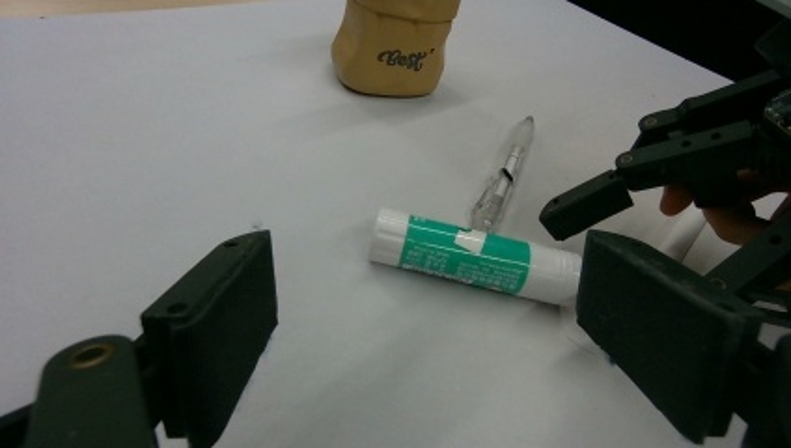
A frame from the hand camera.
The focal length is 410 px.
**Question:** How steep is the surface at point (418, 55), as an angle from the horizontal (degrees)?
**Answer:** 89

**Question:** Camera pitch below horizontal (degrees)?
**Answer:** 45

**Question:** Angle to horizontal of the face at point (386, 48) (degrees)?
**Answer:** 85

